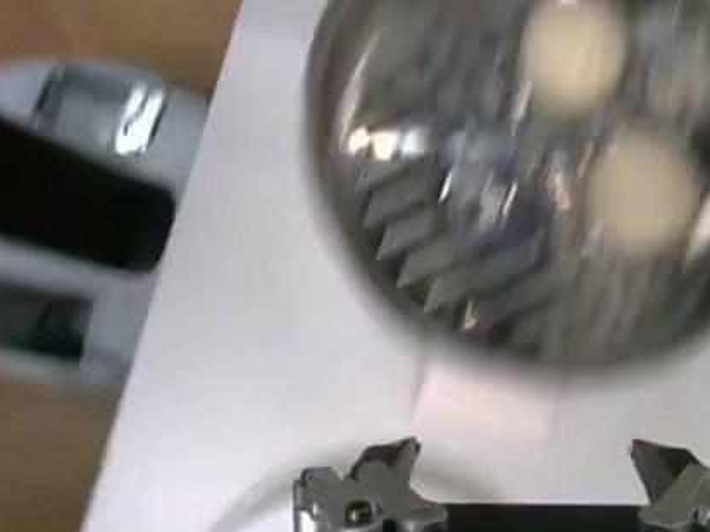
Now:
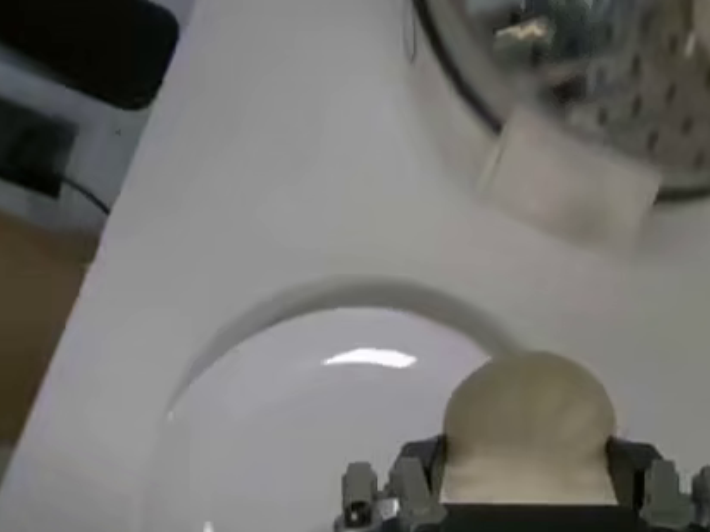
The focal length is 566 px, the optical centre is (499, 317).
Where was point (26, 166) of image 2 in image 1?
[52, 339]
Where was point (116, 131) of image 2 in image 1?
[127, 293]
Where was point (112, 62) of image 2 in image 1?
[117, 236]
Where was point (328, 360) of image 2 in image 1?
hidden
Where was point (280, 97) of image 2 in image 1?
[254, 281]
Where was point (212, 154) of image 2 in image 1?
[202, 342]
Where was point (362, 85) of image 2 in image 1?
[325, 256]
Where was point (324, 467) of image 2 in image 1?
out of view
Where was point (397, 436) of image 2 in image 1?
out of view
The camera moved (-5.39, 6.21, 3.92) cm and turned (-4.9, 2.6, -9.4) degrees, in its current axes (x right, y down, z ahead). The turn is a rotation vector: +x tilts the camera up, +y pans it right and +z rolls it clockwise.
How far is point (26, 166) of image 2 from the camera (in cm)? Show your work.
In image 1: (52, 339)
Lens distortion: small
Corrected for the turn = (52, 339) rotated by (4.9, -2.6, 9.4) degrees = (13, 212)
Shift in y = 212 - 166 = 46 px
Pixels from centre = 212 - 317 = -105 px
Depth = (focal length × move down - pixels from centre × move ahead) / shift = (566 × 6.21 - (-105) × 3.92) / 46 = (3514.86 - (-411.6)) / 46 = 3926.46 / 46 = 85.4 cm
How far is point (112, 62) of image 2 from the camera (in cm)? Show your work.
In image 1: (117, 236)
Lens distortion: small
Corrected for the turn = (117, 236) rotated by (4.9, -2.6, 9.4) degrees = (93, 115)
Shift in y = 115 - 62 = 53 px
Pixels from centre = 115 - 317 = -202 px
Depth = (focal length × move down - pixels from centre × move ahead) / shift = (566 × 6.21 - (-202) × 3.92) / 53 = (3514.86 - (-791.84)) / 53 = 4306.7 / 53 = 81.3 cm
